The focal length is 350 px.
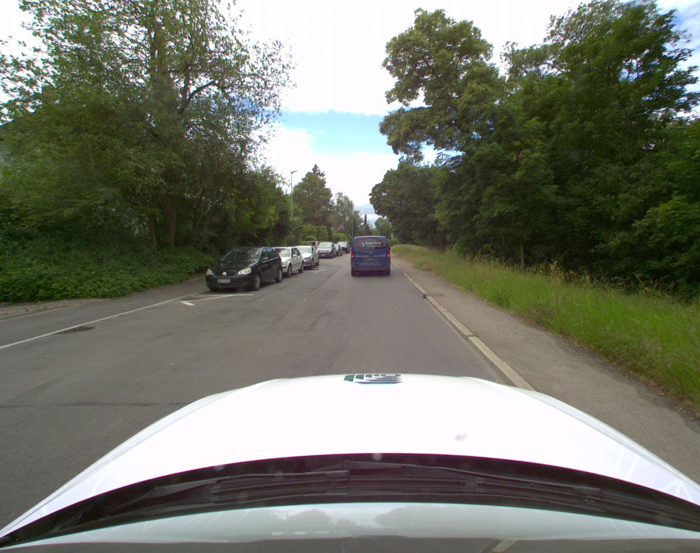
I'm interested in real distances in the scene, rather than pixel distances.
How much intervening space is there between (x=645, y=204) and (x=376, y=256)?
10.9 m

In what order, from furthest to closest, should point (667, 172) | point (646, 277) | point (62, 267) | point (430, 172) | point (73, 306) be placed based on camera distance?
point (430, 172) → point (646, 277) → point (667, 172) → point (62, 267) → point (73, 306)

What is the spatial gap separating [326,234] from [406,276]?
48793 millimetres

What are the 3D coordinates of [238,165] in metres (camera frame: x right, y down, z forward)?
(-5.18, -5.13, 16.08)

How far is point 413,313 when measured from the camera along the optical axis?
7.43m

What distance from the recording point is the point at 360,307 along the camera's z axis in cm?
826

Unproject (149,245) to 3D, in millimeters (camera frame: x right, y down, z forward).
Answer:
(-7437, -1184, 13329)

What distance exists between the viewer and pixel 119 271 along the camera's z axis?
11.1 m

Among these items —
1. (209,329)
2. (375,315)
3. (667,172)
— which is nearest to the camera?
(209,329)

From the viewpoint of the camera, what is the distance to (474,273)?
10422 millimetres

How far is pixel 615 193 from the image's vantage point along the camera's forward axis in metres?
14.3

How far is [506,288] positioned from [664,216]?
629 centimetres

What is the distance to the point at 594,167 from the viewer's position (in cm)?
1498

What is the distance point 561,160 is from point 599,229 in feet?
14.4

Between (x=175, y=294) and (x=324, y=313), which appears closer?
(x=324, y=313)

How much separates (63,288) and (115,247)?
2.36m

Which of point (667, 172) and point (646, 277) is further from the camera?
point (646, 277)

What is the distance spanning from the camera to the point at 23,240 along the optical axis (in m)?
10.2

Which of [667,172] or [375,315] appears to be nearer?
[375,315]

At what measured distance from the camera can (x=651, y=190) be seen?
12.1 m

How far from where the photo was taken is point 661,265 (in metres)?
12.1

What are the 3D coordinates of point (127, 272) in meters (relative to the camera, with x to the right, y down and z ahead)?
(-6.93, -0.15, 11.30)

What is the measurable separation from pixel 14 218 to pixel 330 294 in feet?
35.3
